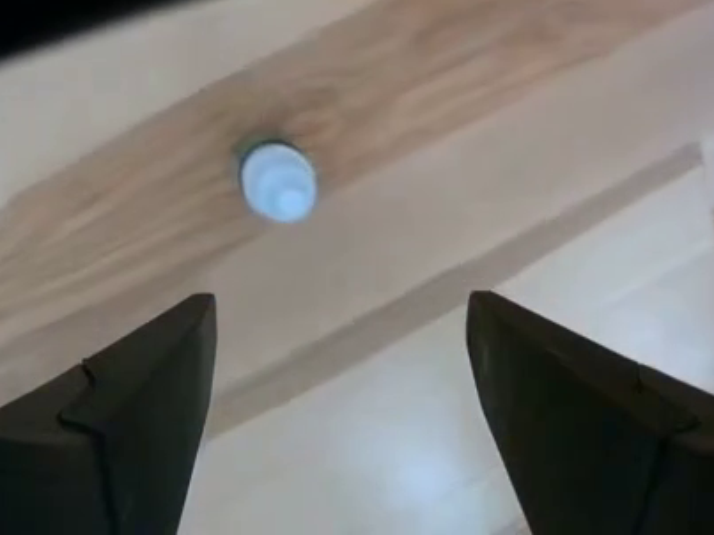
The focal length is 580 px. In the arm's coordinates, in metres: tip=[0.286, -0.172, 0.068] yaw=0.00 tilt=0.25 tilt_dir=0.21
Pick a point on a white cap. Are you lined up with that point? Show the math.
White cap: pixel (277, 172)
Spot straight below the gripper: (268, 214)
Offset right in the picture ≈ -0.005 m
Offset up in the picture ≈ 0.021 m
Picture right, in the arm's axes = (cos(yaw), sin(yaw)) = (cos(0.00), sin(0.00)) = (1.000, 0.000)
Picture up, in the arm's axes = (-sin(yaw), cos(yaw)) = (0.000, 1.000)
Move = offset right × picture right + offset up × picture up = -0.005 × (1.000, 0.000) + 0.021 × (0.000, 1.000) = (-0.005, 0.021) m
Target = tip + move = (0.286, -0.172) + (-0.005, 0.021) = (0.281, -0.151) m
Length of the move = √((-0.005)² + 0.021²) = 0.022 m
Lined up (within 0.02 m)? 0.022 ≥ 0.02, so no
